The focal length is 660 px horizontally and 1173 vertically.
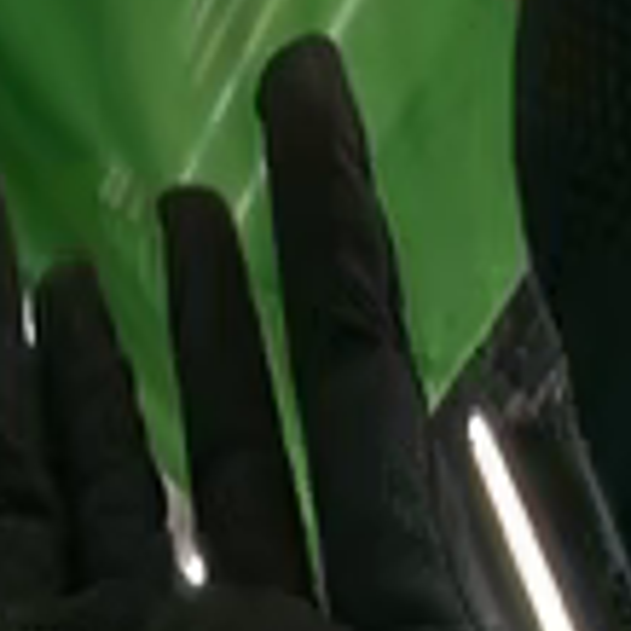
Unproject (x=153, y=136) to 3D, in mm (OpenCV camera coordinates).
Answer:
(-325, -202, 1268)

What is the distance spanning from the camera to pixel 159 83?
124.6 cm

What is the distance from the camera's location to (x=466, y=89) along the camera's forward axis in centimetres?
131.5

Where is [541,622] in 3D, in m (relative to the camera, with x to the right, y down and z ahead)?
(0.559, 0.436, 1.816)

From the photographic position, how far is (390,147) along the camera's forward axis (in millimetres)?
1317

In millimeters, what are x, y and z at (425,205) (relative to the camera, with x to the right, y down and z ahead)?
(209, -124, 1347)

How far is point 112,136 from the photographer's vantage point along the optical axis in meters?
1.255

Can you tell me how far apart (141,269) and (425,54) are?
23.96 inches

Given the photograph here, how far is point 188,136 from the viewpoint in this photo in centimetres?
127.5

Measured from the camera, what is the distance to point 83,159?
1.255 metres

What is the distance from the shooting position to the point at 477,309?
4.609ft

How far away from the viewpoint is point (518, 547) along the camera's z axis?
1.902 m

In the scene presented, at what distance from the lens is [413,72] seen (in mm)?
1294
